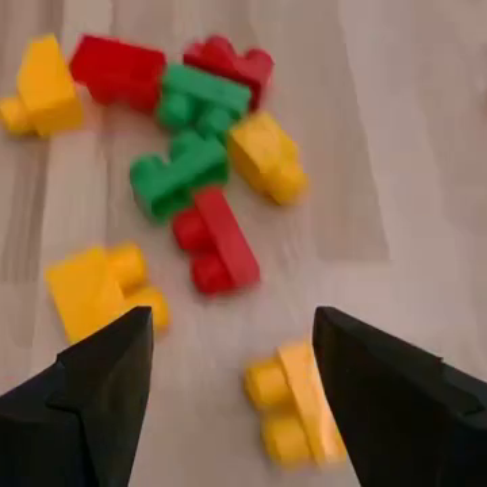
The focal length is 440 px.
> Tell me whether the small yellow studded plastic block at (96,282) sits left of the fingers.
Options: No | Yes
Yes
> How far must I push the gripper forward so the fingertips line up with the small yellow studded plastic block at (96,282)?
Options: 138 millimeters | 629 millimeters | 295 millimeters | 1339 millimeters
138 millimeters
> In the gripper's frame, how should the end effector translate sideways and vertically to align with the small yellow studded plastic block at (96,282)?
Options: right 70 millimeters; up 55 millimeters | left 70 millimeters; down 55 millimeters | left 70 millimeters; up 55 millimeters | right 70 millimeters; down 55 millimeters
left 70 millimeters; down 55 millimeters
